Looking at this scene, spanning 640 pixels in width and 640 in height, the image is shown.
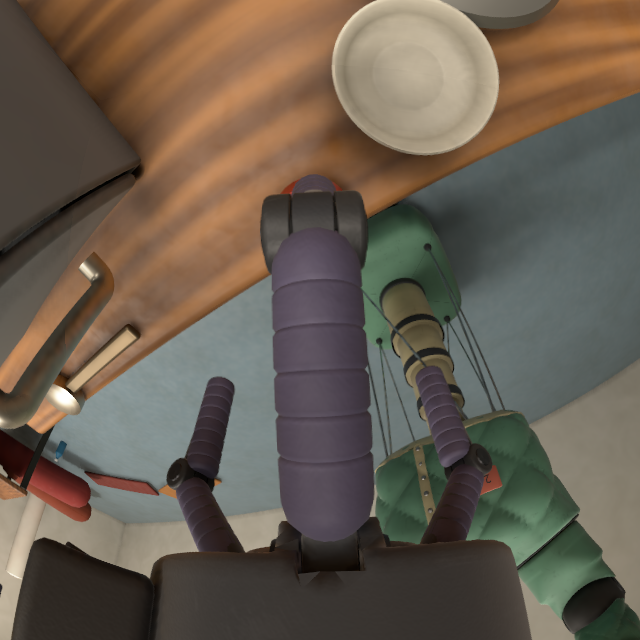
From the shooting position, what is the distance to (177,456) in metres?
2.33

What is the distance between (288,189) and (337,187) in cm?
3.6

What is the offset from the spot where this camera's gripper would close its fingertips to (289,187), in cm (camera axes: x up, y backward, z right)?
(10.2, -8.9, -2.3)

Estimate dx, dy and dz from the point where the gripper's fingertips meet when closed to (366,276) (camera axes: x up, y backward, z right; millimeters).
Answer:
(158, -992, 162)

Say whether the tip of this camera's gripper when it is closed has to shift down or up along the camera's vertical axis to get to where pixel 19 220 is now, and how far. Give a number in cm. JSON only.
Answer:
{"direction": "up", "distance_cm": 5.1}

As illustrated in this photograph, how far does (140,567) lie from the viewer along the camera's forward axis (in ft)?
10.64

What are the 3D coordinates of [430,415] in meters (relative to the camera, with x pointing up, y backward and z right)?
(-0.040, -0.128, 0.047)

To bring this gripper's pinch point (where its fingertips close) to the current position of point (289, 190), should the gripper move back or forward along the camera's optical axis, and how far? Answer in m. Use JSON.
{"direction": "forward", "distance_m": 0.085}

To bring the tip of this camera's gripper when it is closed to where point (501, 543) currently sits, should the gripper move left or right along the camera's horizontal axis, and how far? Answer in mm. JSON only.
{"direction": "right", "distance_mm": 32}

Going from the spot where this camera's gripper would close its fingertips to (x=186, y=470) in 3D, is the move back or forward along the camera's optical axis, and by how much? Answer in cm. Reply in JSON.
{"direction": "back", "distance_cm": 2.5}

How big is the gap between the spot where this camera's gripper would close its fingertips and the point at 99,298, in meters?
0.14

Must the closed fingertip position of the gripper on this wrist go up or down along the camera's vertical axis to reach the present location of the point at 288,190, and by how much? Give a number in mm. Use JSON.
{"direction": "up", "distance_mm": 98}

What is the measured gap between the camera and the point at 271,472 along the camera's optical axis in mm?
2458

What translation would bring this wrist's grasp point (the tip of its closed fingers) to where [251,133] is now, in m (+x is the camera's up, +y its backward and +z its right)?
(0.140, -0.071, -0.050)

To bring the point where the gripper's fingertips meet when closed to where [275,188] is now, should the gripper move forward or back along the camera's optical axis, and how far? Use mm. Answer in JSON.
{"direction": "forward", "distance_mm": 98}

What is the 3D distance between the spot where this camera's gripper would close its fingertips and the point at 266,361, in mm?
1554

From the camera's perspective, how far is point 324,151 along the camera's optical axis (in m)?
0.21

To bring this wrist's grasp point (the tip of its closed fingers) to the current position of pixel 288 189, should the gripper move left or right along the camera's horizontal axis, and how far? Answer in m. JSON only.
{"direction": "left", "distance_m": 0.024}
